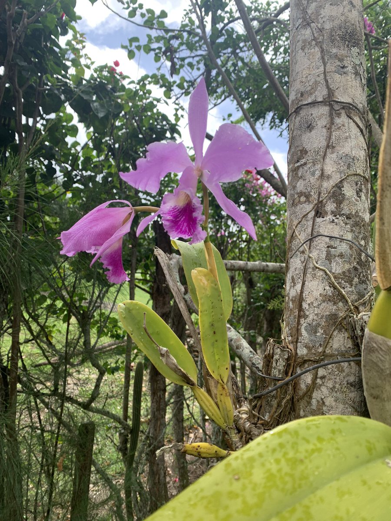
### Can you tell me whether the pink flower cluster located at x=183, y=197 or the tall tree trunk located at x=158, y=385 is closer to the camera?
The pink flower cluster is nearer the lens.

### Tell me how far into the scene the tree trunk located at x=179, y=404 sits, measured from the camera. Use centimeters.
The tree trunk located at x=179, y=404 sits about 203.2 centimeters away.

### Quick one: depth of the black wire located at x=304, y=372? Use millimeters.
Roughly 559 millimeters.

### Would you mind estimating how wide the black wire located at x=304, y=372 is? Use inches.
0.2 inches wide.

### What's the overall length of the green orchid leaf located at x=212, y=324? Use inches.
5.8 inches or so.

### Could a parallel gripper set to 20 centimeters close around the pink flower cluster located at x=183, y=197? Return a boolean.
False

